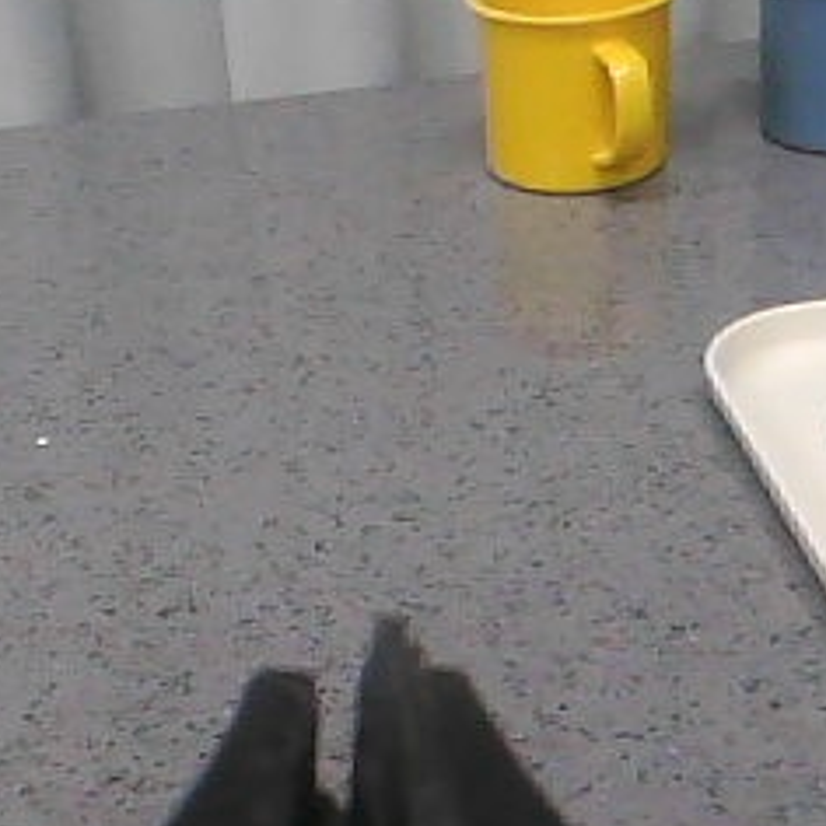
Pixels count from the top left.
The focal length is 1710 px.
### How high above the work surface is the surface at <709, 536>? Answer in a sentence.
It's 0 millimetres up.

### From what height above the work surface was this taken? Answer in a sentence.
The camera is at 243 millimetres.

